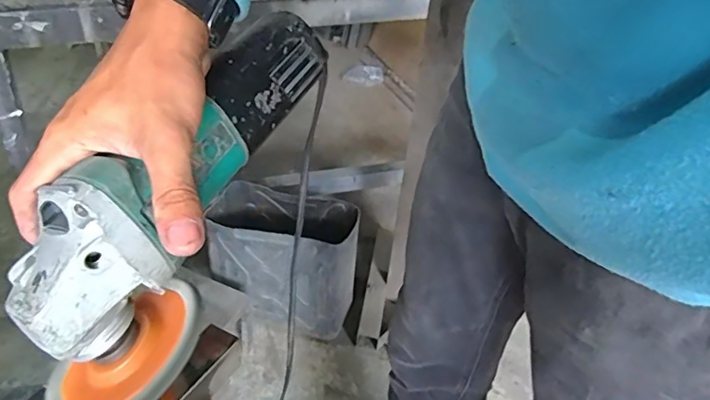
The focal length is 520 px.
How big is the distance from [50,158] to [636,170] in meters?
0.266

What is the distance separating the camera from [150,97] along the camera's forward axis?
245 mm

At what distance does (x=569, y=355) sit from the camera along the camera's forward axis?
1.345 ft

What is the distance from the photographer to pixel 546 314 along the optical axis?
0.420 metres

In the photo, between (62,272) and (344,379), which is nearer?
(62,272)

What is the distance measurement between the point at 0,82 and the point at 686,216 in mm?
1231

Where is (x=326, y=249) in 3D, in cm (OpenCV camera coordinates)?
(-7.2, 11.0, 118.2)

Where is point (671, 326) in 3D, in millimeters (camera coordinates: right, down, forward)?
(188, 76, 356)

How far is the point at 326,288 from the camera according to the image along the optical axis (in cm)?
122.1

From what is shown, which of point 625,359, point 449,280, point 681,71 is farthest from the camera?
point 449,280

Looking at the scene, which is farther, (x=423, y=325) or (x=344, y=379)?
(x=344, y=379)

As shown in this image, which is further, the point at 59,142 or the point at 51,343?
the point at 59,142

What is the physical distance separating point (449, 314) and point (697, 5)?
1.464ft

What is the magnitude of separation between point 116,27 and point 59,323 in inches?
41.00

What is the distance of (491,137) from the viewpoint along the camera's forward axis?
1.262 ft

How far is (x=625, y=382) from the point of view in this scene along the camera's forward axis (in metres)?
0.378

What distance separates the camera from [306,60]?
1.142ft

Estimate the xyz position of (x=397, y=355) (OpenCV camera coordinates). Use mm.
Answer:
(48, 194, 678)

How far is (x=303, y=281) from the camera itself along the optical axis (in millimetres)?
1187

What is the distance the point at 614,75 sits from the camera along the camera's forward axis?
0.238 meters

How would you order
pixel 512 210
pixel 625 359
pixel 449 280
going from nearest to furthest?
pixel 625 359 → pixel 512 210 → pixel 449 280

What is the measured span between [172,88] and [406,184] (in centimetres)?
98.5

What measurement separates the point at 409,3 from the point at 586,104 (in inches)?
42.97
